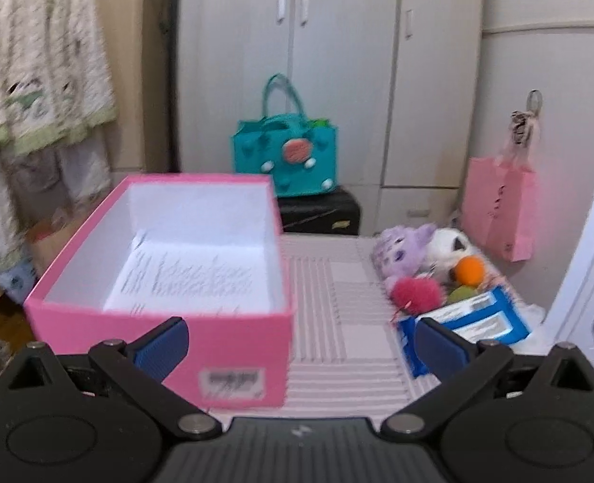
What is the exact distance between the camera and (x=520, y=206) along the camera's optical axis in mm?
847

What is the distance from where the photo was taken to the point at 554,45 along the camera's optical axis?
69.9 centimetres

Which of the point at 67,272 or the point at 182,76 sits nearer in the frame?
the point at 67,272

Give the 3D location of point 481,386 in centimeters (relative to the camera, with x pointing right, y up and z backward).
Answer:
(4.3, -3.4, -6.9)

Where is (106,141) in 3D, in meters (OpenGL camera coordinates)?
(-0.703, 0.366, -1.142)

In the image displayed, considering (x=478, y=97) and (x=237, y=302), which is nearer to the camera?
(x=237, y=302)

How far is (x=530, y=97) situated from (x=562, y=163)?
257 mm

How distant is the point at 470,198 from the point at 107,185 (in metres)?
1.30

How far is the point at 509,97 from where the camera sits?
3.186ft

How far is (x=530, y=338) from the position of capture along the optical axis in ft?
1.04

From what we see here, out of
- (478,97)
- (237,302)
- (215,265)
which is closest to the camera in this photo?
(237,302)

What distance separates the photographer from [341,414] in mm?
280

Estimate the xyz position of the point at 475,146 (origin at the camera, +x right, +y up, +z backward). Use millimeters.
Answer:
(683, 362, -1207)

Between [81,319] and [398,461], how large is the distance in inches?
9.17

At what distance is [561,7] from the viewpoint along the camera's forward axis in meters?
0.62

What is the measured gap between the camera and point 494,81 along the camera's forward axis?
1.04 m

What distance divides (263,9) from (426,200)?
91.8 centimetres

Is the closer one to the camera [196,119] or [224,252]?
[224,252]

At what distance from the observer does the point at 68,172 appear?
104.4 cm

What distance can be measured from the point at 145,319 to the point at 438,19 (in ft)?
4.18

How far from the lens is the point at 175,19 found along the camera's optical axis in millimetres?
951

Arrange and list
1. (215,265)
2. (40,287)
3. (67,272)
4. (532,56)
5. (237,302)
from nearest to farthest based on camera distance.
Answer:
(40,287) → (67,272) → (237,302) → (215,265) → (532,56)

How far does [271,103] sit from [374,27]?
0.43 m
